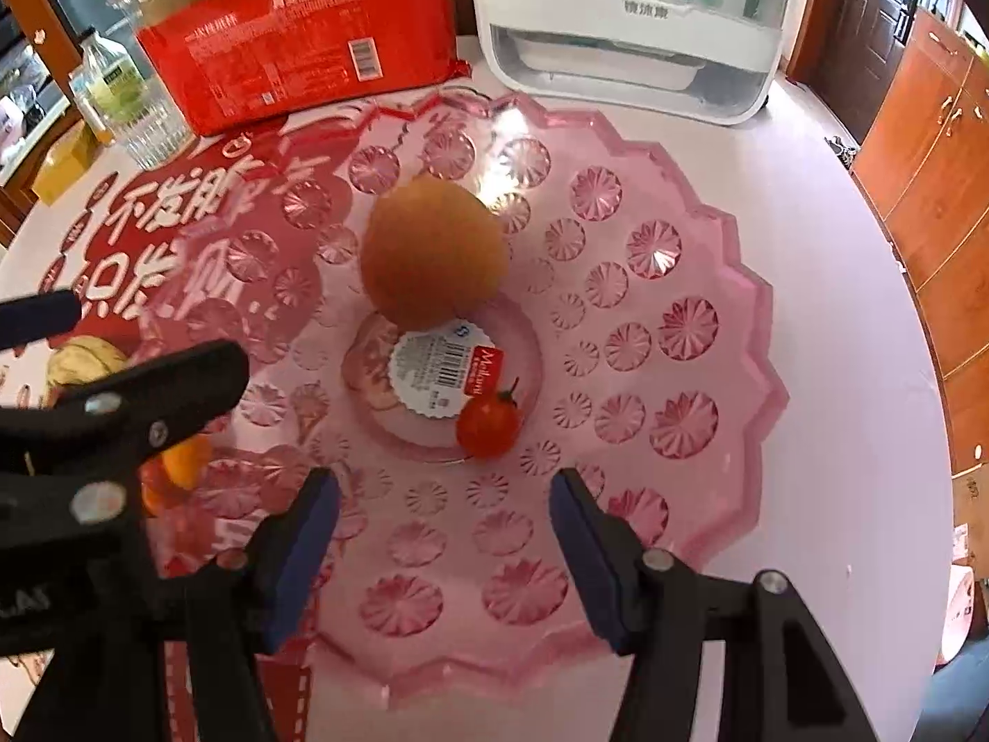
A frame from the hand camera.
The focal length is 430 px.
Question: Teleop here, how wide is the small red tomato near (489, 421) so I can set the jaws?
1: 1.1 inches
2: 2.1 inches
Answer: 1: 1.1 inches

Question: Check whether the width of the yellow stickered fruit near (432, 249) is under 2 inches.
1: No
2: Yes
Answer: 1: No

